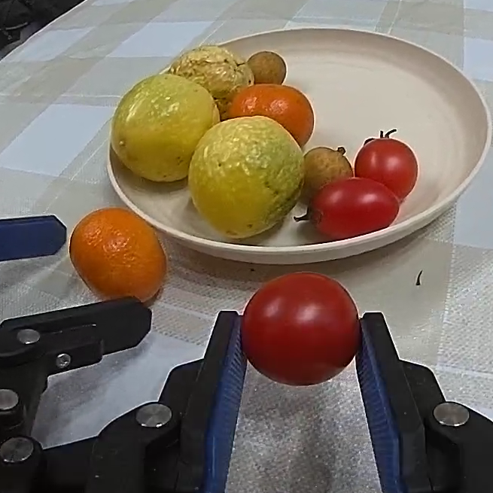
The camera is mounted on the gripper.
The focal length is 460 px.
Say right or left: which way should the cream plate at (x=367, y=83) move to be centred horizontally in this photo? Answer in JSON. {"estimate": "left"}
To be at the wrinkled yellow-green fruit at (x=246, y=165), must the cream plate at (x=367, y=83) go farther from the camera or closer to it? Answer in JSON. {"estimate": "closer"}
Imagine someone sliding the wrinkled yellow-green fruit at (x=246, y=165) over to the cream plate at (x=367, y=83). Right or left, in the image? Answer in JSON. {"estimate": "right"}
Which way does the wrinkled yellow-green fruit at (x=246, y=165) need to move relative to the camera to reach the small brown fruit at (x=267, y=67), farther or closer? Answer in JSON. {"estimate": "farther"}
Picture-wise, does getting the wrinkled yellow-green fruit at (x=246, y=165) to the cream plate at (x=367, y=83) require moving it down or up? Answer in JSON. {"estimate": "up"}
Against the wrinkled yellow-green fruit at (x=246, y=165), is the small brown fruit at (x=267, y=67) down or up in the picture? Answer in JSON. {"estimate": "up"}
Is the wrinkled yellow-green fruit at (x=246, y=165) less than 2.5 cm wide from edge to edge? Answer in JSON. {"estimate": false}
